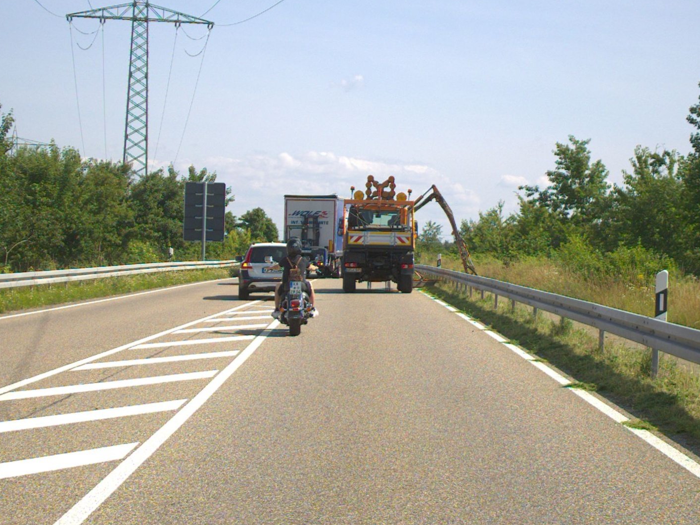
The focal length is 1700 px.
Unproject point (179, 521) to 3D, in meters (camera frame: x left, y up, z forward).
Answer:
(0.93, -1.41, 9.28)

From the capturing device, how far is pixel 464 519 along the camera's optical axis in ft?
30.8

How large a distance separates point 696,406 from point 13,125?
53124mm

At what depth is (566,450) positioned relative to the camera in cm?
1269

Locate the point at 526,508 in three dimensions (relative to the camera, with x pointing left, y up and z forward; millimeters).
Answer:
(-1038, -1433, 9953)

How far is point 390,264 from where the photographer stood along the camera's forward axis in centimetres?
5355

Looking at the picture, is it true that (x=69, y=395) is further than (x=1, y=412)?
Yes

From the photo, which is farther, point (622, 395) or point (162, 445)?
point (622, 395)

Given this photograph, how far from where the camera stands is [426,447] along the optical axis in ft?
41.7

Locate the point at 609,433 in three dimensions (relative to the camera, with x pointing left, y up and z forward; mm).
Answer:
(-2111, -1384, 13814)

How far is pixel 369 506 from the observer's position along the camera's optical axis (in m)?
9.81

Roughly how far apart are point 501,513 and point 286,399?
22.6 ft

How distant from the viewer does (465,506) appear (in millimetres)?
9758

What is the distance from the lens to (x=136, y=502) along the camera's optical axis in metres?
9.83

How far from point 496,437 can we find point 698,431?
1672 millimetres

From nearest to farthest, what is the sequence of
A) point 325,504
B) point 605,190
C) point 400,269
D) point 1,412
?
point 325,504 → point 1,412 → point 400,269 → point 605,190

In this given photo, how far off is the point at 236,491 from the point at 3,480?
5.09ft

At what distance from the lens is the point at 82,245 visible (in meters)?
76.6

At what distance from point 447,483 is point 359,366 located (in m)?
9.93

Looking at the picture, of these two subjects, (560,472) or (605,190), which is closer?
(560,472)

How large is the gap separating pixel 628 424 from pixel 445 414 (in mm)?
1675

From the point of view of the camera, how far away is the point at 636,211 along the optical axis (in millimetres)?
63711

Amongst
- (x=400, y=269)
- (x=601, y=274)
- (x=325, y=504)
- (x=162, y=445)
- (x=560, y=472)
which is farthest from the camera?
(x=400, y=269)
